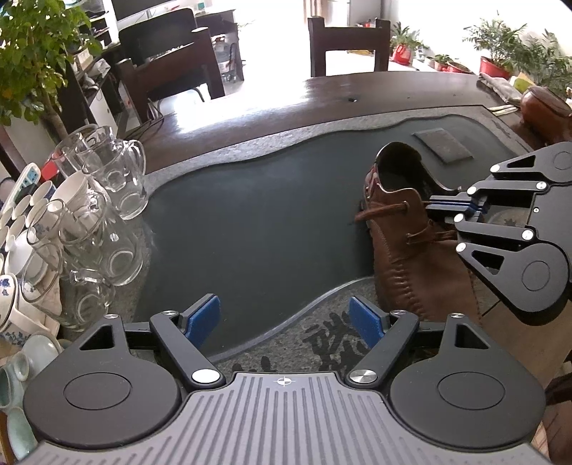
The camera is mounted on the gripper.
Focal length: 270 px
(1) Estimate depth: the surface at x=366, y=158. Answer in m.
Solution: Approx. 0.394 m
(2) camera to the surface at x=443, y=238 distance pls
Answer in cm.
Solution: Approx. 22.1 cm
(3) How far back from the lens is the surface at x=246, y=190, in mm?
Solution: Approx. 364 mm
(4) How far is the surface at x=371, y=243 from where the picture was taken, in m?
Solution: Approx. 0.306 m
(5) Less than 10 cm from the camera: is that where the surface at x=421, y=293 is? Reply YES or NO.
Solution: NO
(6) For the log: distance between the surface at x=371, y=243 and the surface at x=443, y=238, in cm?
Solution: Approx. 9.8 cm
